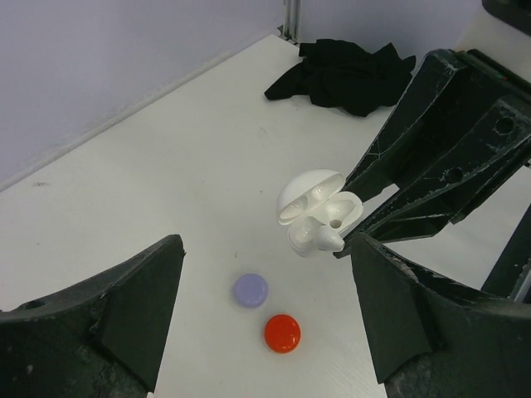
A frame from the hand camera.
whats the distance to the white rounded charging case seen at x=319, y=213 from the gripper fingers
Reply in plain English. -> About 5.0 cm from the white rounded charging case seen at x=319, y=213.
